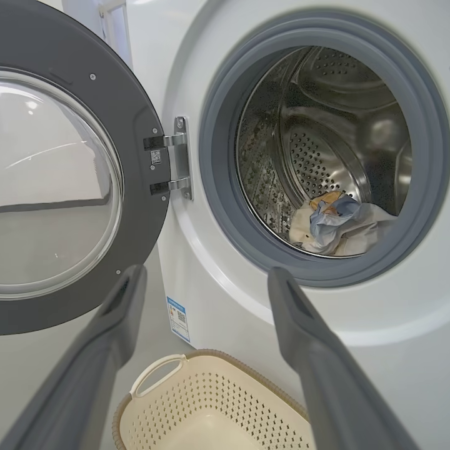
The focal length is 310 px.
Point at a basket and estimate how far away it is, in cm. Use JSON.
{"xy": [185, 399], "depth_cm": 53.4}
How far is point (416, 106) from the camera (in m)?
0.27
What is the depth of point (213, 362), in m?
0.53
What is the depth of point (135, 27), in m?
0.46
